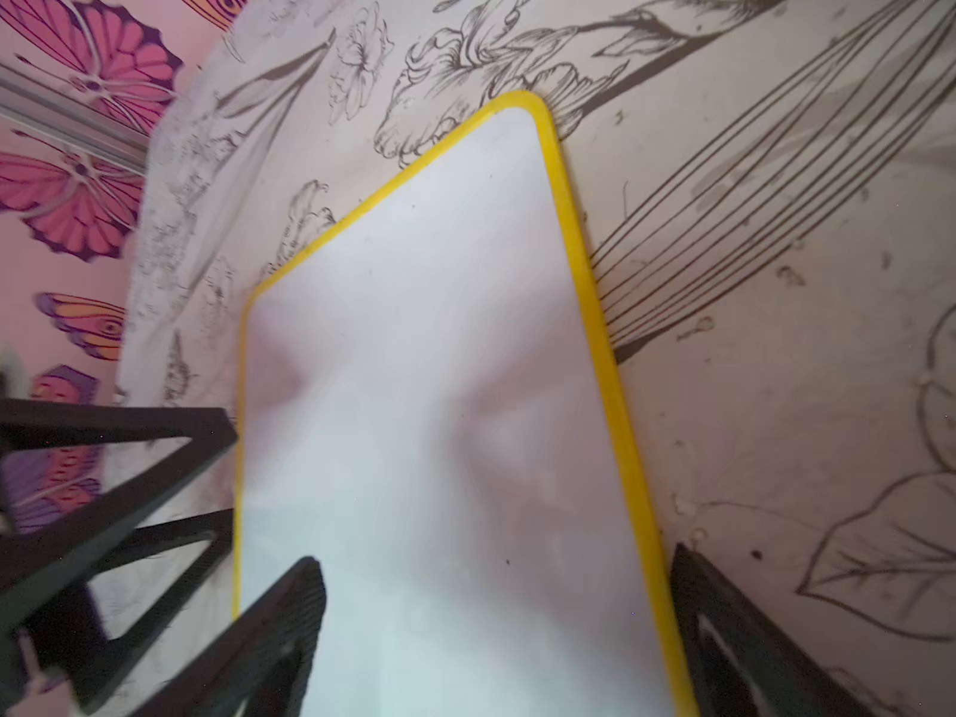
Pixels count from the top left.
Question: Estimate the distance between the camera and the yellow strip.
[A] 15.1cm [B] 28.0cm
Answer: A

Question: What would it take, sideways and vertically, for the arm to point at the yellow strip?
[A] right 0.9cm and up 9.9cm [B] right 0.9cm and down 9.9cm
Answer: A

